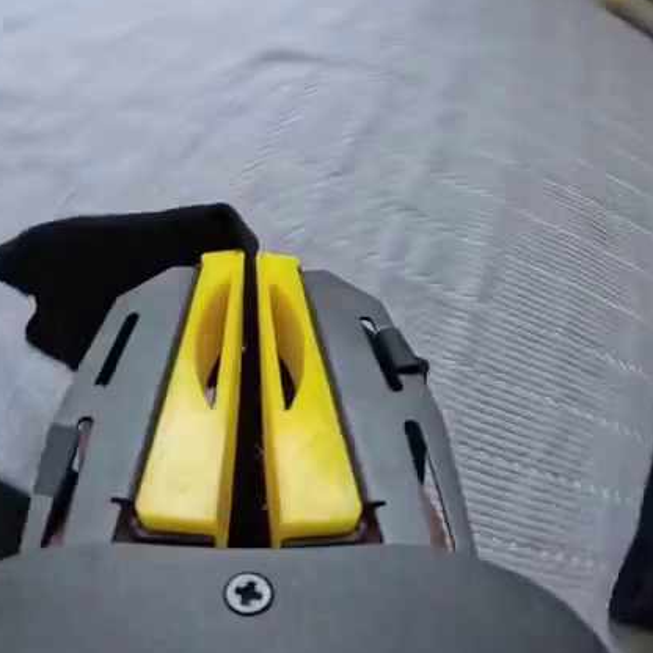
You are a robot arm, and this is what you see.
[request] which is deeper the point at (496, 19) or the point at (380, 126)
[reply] The point at (496, 19).
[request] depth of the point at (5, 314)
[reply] 319 millimetres.
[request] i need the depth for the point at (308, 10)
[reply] 532 millimetres.
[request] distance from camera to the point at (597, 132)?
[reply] 539 millimetres.
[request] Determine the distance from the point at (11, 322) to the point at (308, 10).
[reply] 570 millimetres.
